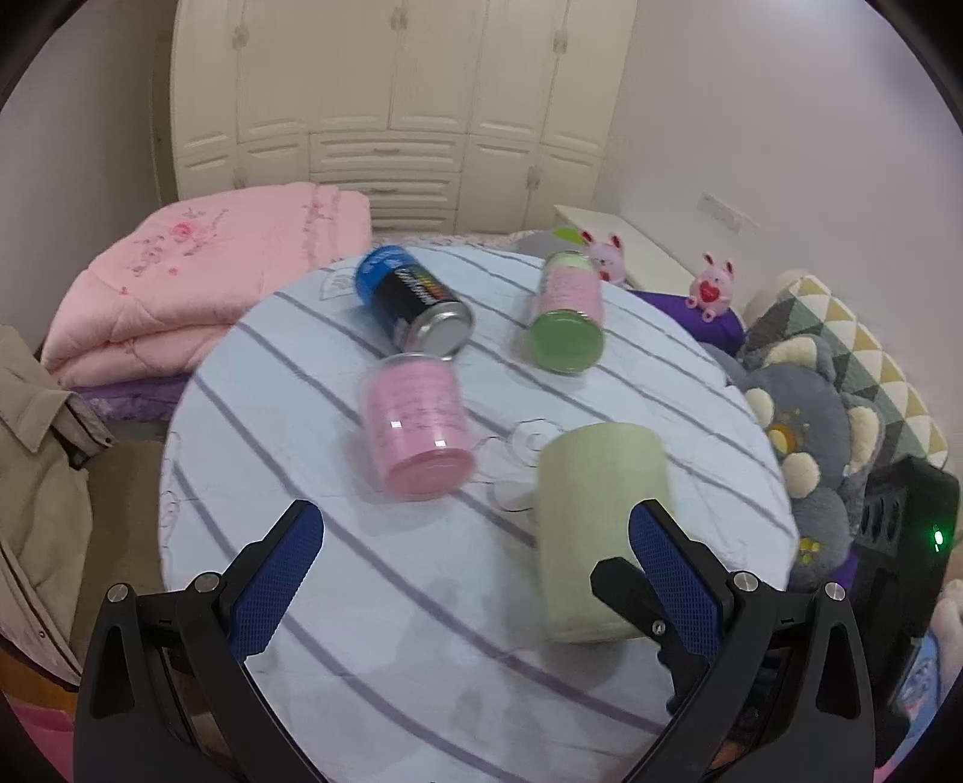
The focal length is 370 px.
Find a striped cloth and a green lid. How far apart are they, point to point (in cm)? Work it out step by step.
Striped cloth: pixel (409, 662), depth ≈ 14.8 cm
Green lid: pixel (566, 341), depth ≈ 29.6 cm
Offset in the image plane ≈ 20.7 cm
Depth offset = 29.6 - 14.8 = 14.8 cm
Total distance = sqrt(offset in the image plane^2 + depth offset^2) = sqrt(20.7^2 + 14.8^2) = 25.4 cm
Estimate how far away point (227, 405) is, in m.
0.241
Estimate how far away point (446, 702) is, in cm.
13.5
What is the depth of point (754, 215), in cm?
90.1
